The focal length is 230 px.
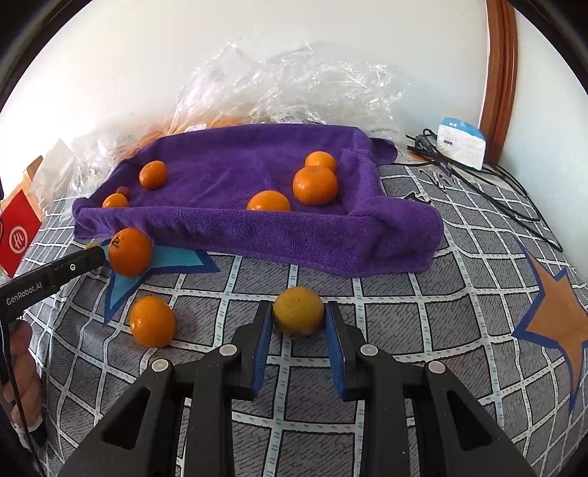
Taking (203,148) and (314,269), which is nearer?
(314,269)

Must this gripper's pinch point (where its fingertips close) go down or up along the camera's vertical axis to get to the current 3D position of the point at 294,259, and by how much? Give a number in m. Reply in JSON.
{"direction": "up", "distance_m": 0.030}

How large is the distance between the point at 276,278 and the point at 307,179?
89 mm

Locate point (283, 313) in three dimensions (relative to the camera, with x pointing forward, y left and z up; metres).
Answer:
(0.107, 0.007, -0.031)

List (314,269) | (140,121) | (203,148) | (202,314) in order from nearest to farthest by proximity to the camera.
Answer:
(202,314)
(314,269)
(203,148)
(140,121)

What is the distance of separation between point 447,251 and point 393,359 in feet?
0.402

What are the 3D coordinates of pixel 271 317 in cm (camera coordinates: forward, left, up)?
(11.0, 1.3, -3.4)

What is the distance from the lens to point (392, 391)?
5.4cm

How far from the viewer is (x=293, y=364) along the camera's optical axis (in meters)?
0.112

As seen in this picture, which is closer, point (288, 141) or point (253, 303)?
point (253, 303)

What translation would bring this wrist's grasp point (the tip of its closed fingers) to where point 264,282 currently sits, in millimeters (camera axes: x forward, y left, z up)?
(21, 24, 15)

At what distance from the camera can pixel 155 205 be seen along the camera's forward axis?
0.713 feet

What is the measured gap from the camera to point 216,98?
0.339m

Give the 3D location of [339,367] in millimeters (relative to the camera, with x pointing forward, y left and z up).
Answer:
(72, -14, -42)

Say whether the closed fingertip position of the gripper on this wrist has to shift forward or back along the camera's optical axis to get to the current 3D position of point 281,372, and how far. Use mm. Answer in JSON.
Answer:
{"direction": "back", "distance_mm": 20}

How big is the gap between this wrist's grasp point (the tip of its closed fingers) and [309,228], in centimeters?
5.2

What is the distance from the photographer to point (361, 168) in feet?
0.631

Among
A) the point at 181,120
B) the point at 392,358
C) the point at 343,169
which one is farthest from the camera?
the point at 181,120

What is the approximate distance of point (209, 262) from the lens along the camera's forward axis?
16.5cm

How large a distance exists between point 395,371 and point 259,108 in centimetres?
41.8

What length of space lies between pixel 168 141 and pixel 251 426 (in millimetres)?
395

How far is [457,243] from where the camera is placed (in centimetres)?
15.7

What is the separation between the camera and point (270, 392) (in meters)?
0.101

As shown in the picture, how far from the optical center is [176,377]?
6.1cm

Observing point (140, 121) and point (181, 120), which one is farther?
point (140, 121)

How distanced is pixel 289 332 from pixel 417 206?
11.4 cm

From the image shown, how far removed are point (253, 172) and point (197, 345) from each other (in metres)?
0.193
